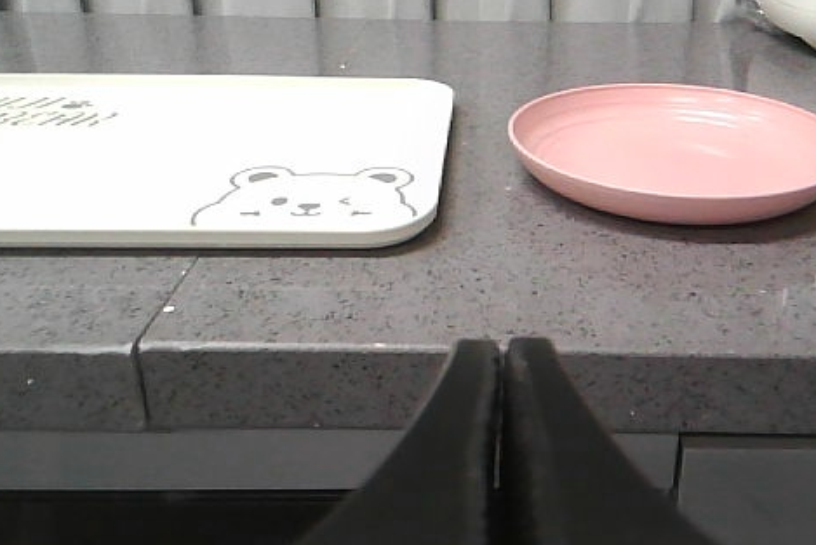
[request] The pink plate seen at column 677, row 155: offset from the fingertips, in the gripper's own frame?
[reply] 112 millimetres right, 103 millimetres down and 401 millimetres forward
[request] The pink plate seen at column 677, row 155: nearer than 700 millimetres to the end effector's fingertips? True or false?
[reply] True
